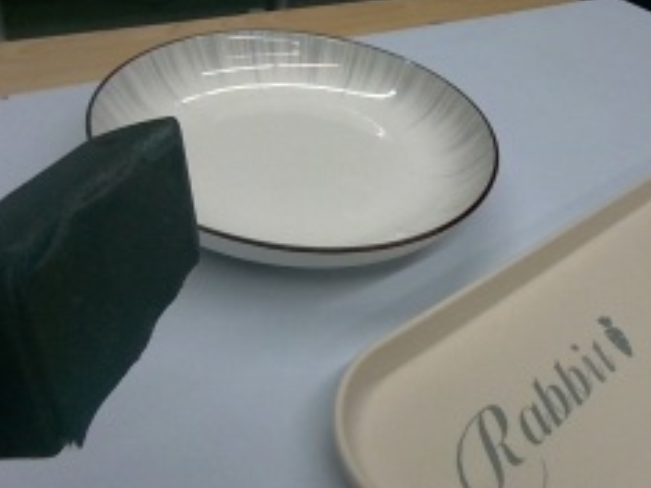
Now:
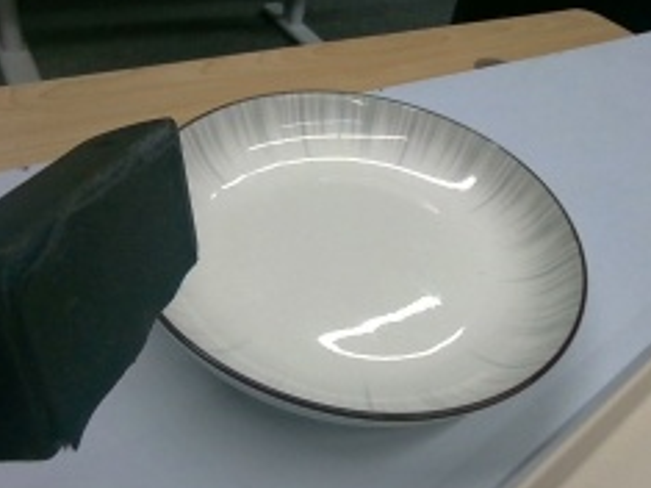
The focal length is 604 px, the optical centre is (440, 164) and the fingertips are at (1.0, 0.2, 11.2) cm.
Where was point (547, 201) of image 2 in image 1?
[471, 112]
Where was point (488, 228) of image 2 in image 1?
[423, 140]
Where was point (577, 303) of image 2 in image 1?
[486, 182]
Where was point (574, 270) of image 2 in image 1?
[487, 161]
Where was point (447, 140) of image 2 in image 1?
[386, 69]
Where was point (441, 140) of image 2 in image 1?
[381, 69]
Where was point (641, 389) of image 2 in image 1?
[546, 256]
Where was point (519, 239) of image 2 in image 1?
[447, 146]
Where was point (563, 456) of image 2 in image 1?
[468, 293]
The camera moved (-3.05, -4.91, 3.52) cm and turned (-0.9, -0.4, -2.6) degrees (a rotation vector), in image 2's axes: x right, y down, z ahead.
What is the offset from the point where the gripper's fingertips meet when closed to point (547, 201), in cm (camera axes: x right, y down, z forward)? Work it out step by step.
Match in image 1: (471, 112)
Lens distortion: small
Corrected for the turn = (471, 112) rotated by (0.9, 0.4, 2.6) degrees = (478, 104)
Disparity in y = 104 - 201 = -97 px
Pixels from centre = 104 - 164 = -60 px
Depth = (focal length * move down - pixels from centre * move ahead) / disparity = (604 * (-4.91) - (-60) * 3.52) / (-97) = (-2965.64 - (-211.2)) / (-97) = -2754.44 / (-97) = 28.4 cm
Right of the camera = (x - centre x) * depth / focal length = (547 - 440) * 28.4 / 604 = 5.0 cm
Down from the camera = (y - centre y) * depth / focal length = (201 - 164) * 28.4 / 604 = 1.7 cm
From the fingertips = (right, down, depth) - fingertips = (5.0, 1.7, 28.4) - (1.0, 0.2, 11.2) = (4.0, 1.5, 17.2) cm
Would the fingertips close on that exact spot? no
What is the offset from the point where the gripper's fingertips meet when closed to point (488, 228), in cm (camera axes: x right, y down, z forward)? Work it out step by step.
Match in image 1: (423, 140)
Lens distortion: small
Corrected for the turn = (423, 140) rotated by (0.9, 0.4, 2.6) degrees = (429, 130)
Disparity in y = 130 - 228 = -98 px
Pixels from centre = 130 - 164 = -34 px
Depth = (focal length * move down - pixels from centre * move ahead) / disparity = (604 * (-4.91) - (-34) * 3.52) / (-98) = (-2965.64 - (-119.68)) / (-98) = -2845.96 / (-98) = 29.0 cm
Right of the camera = (x - centre x) * depth / focal length = (488 - 440) * 29.0 / 604 = 2.3 cm
Down from the camera = (y - centre y) * depth / focal length = (228 - 164) * 29.0 / 604 = 3.1 cm
From the fingertips = (right, down, depth) - fingertips = (2.3, 3.1, 29.0) - (1.0, 0.2, 11.2) = (1.3, 2.9, 17.8) cm
Would the fingertips close on that exact spot? no
